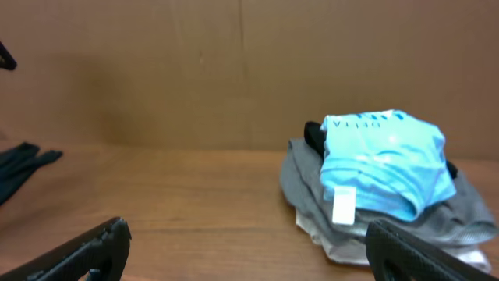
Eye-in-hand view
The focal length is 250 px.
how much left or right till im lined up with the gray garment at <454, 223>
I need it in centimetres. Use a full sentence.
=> The left-right offset of the gray garment at <454, 223> with respect to the end effector is 27.1 centimetres right.
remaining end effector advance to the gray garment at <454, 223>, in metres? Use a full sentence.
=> In the gripper's forward direction, the gap from the tips to the gray garment at <454, 223> measures 0.183 metres.
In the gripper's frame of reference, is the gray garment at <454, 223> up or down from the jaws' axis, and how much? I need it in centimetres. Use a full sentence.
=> The gripper's vertical error to the gray garment at <454, 223>, expressed in its own frame, is 16.5 centimetres down.
